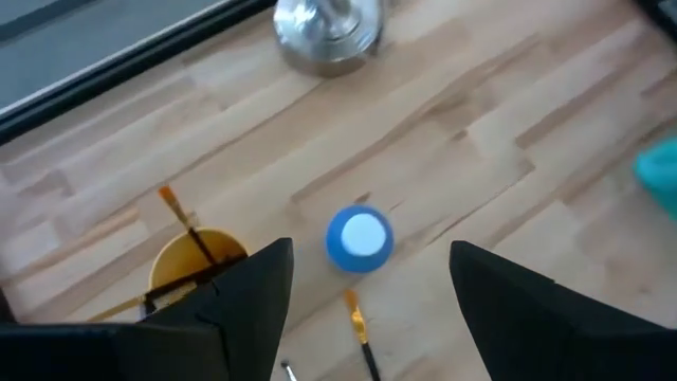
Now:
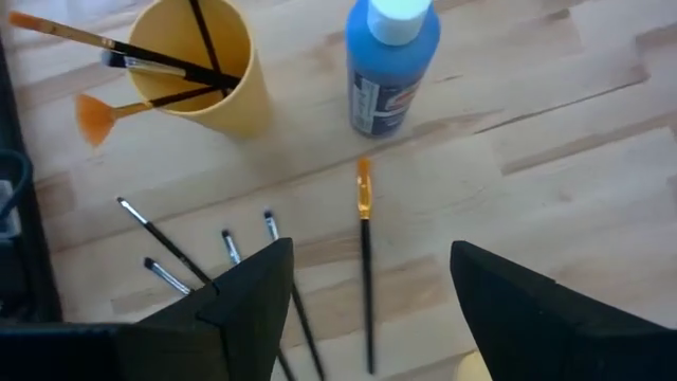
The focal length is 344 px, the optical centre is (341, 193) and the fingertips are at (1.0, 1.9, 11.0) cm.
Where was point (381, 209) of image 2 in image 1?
[374, 329]
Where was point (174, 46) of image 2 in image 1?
[181, 265]
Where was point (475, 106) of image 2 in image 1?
[420, 223]
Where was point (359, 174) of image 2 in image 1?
[350, 307]
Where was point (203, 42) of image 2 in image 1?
[202, 253]
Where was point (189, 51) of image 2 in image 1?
[193, 261]
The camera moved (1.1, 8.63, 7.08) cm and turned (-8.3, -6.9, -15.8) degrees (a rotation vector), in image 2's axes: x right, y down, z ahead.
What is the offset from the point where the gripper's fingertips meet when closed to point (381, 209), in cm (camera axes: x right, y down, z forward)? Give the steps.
In image 1: (374, 329)
Lens distortion: small
Corrected for the turn = (374, 329) rotated by (8.3, 6.9, 15.8) degrees = (383, 285)
Disparity in y = 285 − 209 = 76 px
Pixels from centre = 285 − 193 = 92 px
Depth = (focal length × move down − pixels from centre × move ahead) / disparity = (344 × 8.63 − 92 × 7.08) / 76 = (2968.72 − 651.36) / 76 = 2317.36 / 76 = 30.5 cm
Right of the camera = (x − centre x) × depth / focal length = (381 − 341) × 30.5 / 344 = 3.5 cm
Down from the camera = (y − centre y) × depth / focal length = (209 − 193) × 30.5 / 344 = 1.4 cm
From the fingertips = (right, down, depth) − fingertips = (3.5, 1.4, 30.5) − (1.0, 1.9, 11.0) = (2.5, -0.5, 19.5) cm
Between the fingers? no
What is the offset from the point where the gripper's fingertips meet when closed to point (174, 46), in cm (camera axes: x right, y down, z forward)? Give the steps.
In image 1: (181, 265)
Lens distortion: small
Corrected for the turn = (181, 265) rotated by (8.3, 6.9, 15.8) degrees = (224, 175)
Disparity in y = 175 − 46 = 129 px
Pixels from centre = 175 − 193 = -18 px
Depth = (focal length × move down − pixels from centre × move ahead) / disparity = (344 × 8.63 − (-18) × 7.08) / 129 = (2968.72 − (-127.44)) / 129 = 3096.16 / 129 = 24.0 cm
Right of the camera ≈ -11.8 cm
Down from the camera ≈ -10.4 cm
From the fingertips = (right, down, depth) − fingertips = (-11.8, -10.4, 24.0) − (1.0, 1.9, 11.0) = (-12.8, -12.3, 13.0) cm
Between the fingers? no
